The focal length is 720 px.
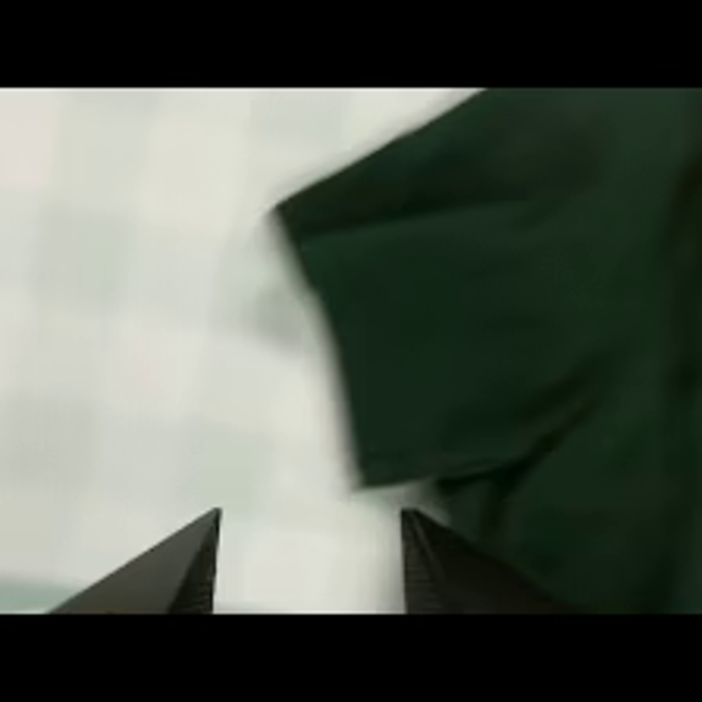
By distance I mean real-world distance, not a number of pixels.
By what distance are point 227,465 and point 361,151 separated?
157 millimetres

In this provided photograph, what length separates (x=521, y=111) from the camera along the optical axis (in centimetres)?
31.9

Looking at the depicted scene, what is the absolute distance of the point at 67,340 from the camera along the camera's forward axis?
32.5cm

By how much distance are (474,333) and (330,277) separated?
71mm

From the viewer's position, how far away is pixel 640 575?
33.8 centimetres

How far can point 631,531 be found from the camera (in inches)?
13.23

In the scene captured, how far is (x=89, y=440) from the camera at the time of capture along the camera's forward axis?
0.334 meters

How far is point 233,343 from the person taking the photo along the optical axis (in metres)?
0.330

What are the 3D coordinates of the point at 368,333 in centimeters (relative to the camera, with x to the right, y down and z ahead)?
(2.9, -2.6, 32.7)

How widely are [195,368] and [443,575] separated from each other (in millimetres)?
199

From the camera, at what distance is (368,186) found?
0.322 m

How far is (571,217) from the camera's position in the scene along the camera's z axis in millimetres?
329

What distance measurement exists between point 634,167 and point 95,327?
0.252 m

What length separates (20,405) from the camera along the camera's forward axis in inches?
12.95

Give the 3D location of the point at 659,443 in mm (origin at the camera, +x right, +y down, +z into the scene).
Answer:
(166, 25, 336)

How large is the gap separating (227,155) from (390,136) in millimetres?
73

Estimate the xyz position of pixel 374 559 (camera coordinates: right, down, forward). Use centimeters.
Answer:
(3.4, 8.3, 35.2)

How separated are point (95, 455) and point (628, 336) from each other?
255mm
